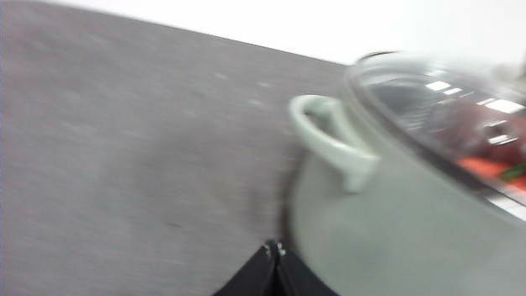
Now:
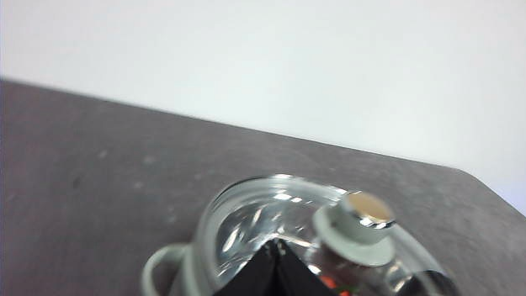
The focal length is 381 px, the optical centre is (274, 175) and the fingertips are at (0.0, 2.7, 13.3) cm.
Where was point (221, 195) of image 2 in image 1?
[360, 64]
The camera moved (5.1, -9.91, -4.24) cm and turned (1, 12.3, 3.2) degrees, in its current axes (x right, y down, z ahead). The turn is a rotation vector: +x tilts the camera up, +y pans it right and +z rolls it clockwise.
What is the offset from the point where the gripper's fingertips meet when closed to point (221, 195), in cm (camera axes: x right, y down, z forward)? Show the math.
Match in image 1: (360, 64)
Lens distortion: small
With the camera's turn undone = (360, 64) rotated by (-1, -12.3, -3.2) degrees = (271, 71)
Shift in y = 71 - 195 = -124 px
Pixels from centre = 71 - 175 = -104 px
Depth = (focal length · move down - pixels from centre · move ahead) / shift = (381 · (-9.91) - (-104) · (-4.24)) / (-124) = (-3775.71 - 440.96) / (-124) = -4216.67 / (-124) = 34.0 cm
Right of the camera = (x - centre x) · depth / focal length = (221 - 274) · 34.0 / 381 = -4.7 cm
Down from the camera = (y - centre y) · depth / focal length = (195 - 175) · 34.0 / 381 = 1.8 cm
From the fingertips = (right, down, depth) - fingertips = (-4.7, 1.8, 34.0) - (0.0, 2.7, 13.3) = (-4.7, -0.9, 20.7) cm
Between the fingers? no
